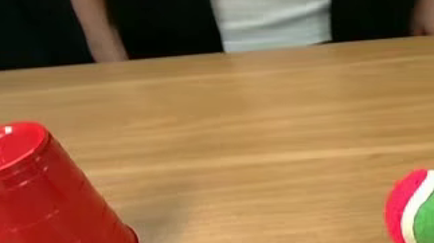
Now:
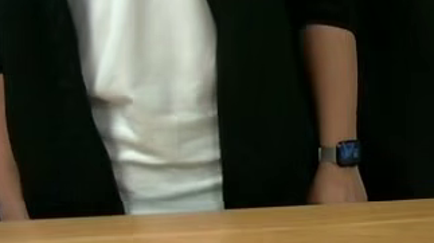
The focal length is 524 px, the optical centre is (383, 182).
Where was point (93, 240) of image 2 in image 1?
[103, 87]
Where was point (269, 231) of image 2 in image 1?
[271, 73]
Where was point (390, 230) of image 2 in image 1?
[387, 68]
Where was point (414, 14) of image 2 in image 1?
out of view
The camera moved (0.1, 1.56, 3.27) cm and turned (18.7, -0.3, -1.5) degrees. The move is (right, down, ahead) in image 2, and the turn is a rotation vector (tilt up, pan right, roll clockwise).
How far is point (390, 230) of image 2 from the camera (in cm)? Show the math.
Same point in image 1: (387, 68)
Lens distortion: small
With the camera's turn undone = (387, 68) rotated by (-18.7, 0.3, 1.5) degrees = (390, 241)
Shift in y = 241 - 230 = 11 px
Pixels from centre = 241 - 182 = 59 px
Depth = (focal length · move down - pixels from centre · move ahead) / shift = (524 · 1.56 - 59 · 3.27) / 11 = (817.44 - 192.93) / 11 = 624.51 / 11 = 56.8 cm
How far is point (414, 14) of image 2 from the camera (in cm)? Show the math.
Same point in image 1: out of view, so can't triangulate
Depth ≈ 76.3 cm
